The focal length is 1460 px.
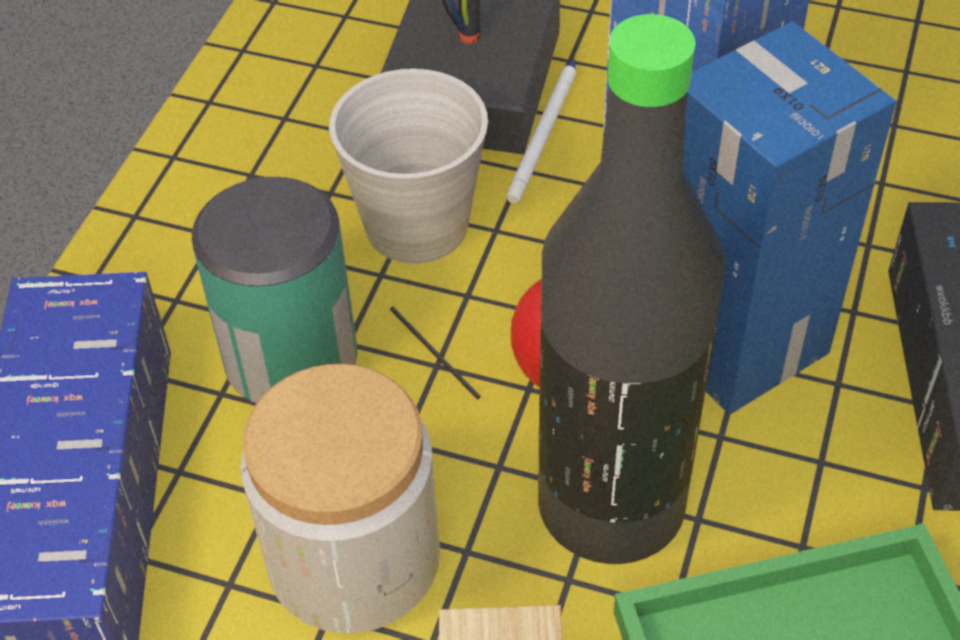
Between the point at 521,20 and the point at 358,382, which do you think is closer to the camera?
the point at 358,382

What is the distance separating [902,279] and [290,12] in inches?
17.85

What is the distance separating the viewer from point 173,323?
0.83 meters

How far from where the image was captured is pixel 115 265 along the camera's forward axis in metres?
0.86

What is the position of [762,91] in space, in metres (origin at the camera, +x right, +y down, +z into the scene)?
(0.129, -0.104, 0.665)

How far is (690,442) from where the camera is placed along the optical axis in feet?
2.20

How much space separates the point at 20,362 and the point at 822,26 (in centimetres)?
56.8

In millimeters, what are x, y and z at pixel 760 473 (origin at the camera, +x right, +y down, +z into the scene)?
(145, 80, 757)

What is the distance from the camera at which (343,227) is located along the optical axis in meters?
0.87

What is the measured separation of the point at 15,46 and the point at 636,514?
5.660ft

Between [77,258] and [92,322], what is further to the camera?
[77,258]

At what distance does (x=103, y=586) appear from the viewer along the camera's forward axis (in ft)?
2.11

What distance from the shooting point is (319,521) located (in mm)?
626

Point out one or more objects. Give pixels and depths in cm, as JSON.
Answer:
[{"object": "can", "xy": [274, 281], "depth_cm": 70.6}, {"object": "box", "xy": [781, 199], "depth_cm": 65.8}]

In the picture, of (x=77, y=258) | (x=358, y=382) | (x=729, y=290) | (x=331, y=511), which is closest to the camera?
(x=331, y=511)

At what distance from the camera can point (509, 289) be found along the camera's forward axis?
2.756 ft

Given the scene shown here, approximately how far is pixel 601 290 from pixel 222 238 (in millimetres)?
228

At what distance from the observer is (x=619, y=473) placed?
66.2 cm
